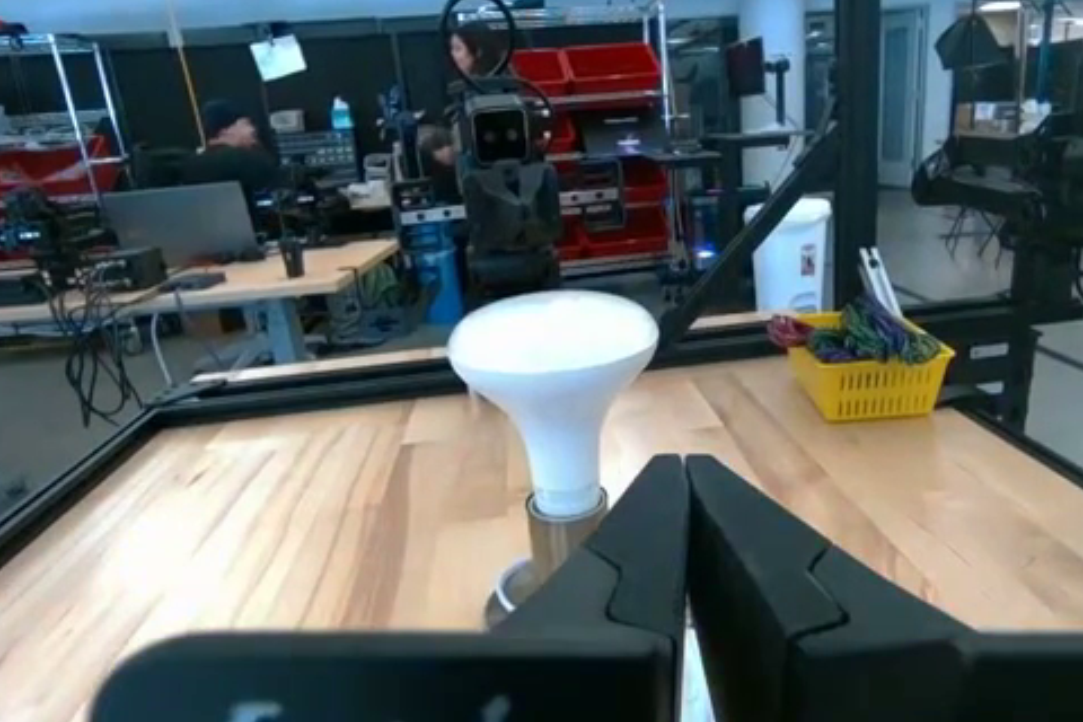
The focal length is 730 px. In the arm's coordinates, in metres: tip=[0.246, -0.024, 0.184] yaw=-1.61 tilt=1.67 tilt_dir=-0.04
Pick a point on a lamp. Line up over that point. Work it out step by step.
Lamp: at (553, 348)
Spot straight below the gripper: below the image
Error right in the image ≈ -0.041 m
Error up in the image ≈ 0.195 m
Image right, in the arm's axes = (cos(yaw), sin(yaw)) = (cos(-1.61), sin(-1.61)) = (-0.039, -0.999)
Image up, in the arm's axes = (-sin(yaw), cos(yaw)) = (0.999, -0.039)
Move = error right · image right + error up · image up = -0.041 · (-0.039, -0.999) + 0.195 · (0.999, -0.039) = (0.196, 0.033) m
Target = tip + move = (0.246, -0.024) + (0.196, 0.033) = (0.442, 0.009) m
Distance to move = √(0.196² + 0.033²) = 0.199 m
Lined up before moving (within 0.02 m)? 0.199 ≥ 0.02, so no
